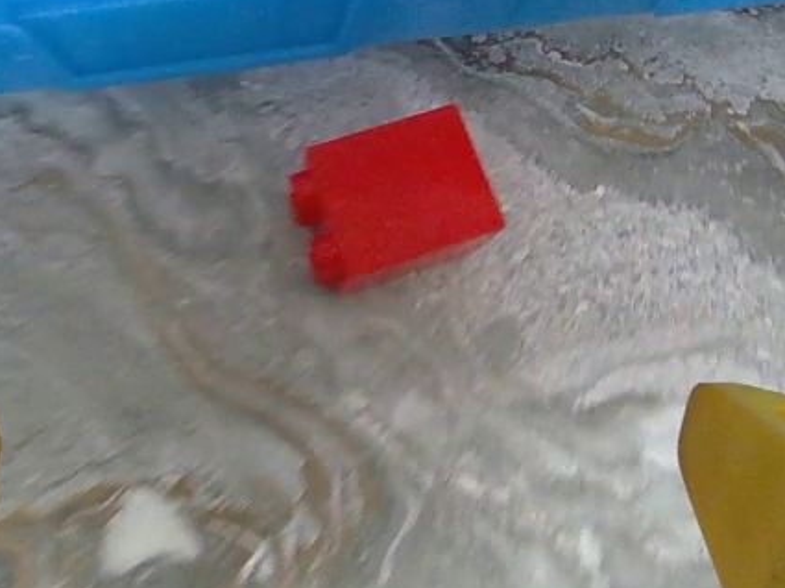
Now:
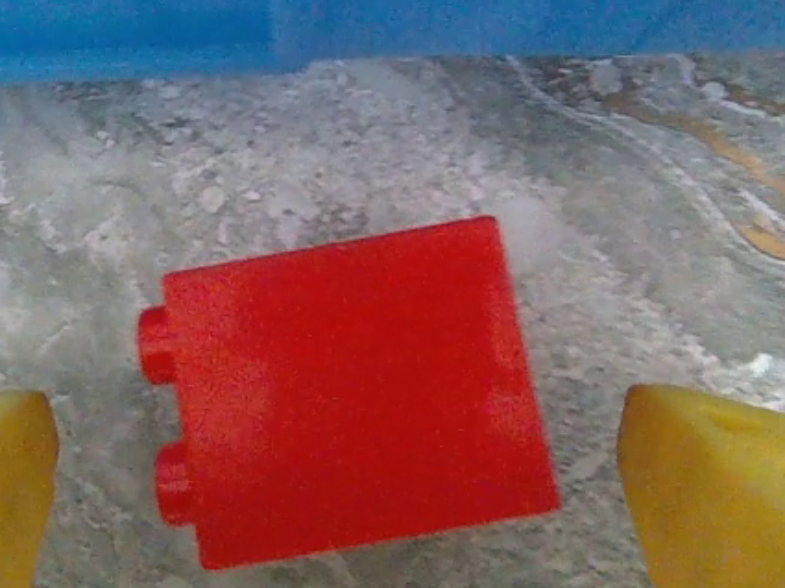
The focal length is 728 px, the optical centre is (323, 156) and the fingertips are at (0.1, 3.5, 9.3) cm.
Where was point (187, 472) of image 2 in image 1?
[333, 244]
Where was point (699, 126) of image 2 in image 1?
[549, 74]
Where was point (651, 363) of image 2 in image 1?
[544, 198]
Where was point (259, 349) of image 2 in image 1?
[359, 177]
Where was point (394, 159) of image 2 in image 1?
[391, 109]
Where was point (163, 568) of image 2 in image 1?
[296, 346]
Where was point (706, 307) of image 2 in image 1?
[569, 166]
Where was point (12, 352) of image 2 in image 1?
[189, 241]
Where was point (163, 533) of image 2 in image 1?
[294, 326]
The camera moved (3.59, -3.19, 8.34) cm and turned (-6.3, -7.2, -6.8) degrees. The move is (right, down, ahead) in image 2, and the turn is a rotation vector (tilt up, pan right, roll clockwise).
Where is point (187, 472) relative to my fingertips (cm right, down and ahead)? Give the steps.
Match in image 1: (333, 244)
Lens distortion: small
Without the rotation = (333, 244) rotated by (6.3, 7.2, 6.8) degrees = (419, 170)
Shift in y = 170 − 472 = -302 px
Pixels from centre = 170 − 156 = 14 px
Depth = (focal length × move down − pixels from centre × move ahead) ÷ shift = (728 × (-3.19) − 14 × 8.34) ÷ (-302) = (-2322.32 − 116.76) ÷ (-302) = -2439.08 ÷ (-302) = 8.1 cm
Right of the camera = (x − centre x) × depth ÷ focal length = (187 − 323) × 8.1 ÷ 728 = -1.5 cm
Down from the camera = (y − centre y) × depth ÷ focal length = (472 − 156) × 8.1 ÷ 728 = 3.5 cm
Offset = (right, down, depth) − fingertips = (-1.5, 3.5, 8.1) − (0.1, 3.5, 9.3) = (-1.6, 0.0, -1.2) cm
Would the fingertips close on that exact spot? yes
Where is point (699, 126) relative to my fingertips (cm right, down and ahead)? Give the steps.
Match in image 1: (549, 74)
Lens distortion: small
Without the rotation = (549, 74) rotated by (6.3, 7.2, 6.8) degrees = (673, 21)
Shift in y = 21 − 126 = -105 px
Pixels from centre = 21 − 156 = -135 px
Depth = (focal length × move down − pixels from centre × move ahead) ÷ shift = (728 × (-3.19) − (-135) × 8.34) ÷ (-105) = (-2322.32 − (-1125.9)) ÷ (-105) = -1196.42 ÷ (-105) = 11.4 cm
Right of the camera = (x − centre x) × depth ÷ focal length = (699 − 323) × 11.4 ÷ 728 = 5.9 cm
Down from the camera = (y − centre y) × depth ÷ focal length = (126 − 156) × 11.4 ÷ 728 = -0.5 cm
Offset = (right, down, depth) − fingertips = (5.9, -0.5, 11.4) − (0.1, 3.5, 9.3) = (5.8, -4.0, 2.1) cm
Would the fingertips close on that exact spot? no
